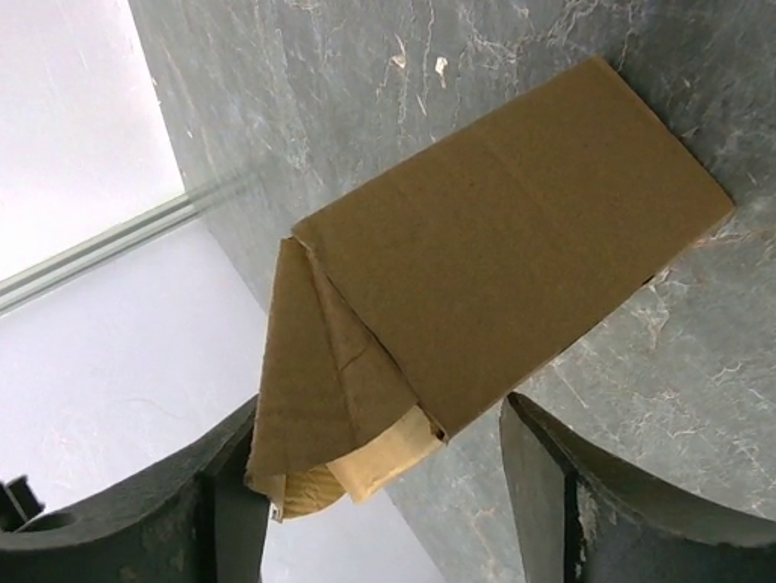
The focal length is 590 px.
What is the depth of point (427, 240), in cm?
12.3
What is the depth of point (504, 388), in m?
0.115
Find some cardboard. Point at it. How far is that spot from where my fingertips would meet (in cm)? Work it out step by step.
Where the fingertips would meet: at (389, 409), depth ≈ 14.9 cm
Cardboard: at (428, 289), depth ≈ 11.9 cm
Forward = object depth − fingertip depth = 11.9 − 14.9 = -3.0 cm
Right of the fingertips ≈ 0.8 cm
Down from the fingertips ≈ -2.8 cm
Straight-line distance = √(forward² + right² + down²) = √((-3.0)² + 0.8² + (-2.8)²) = 4.2 cm
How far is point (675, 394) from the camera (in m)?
0.189
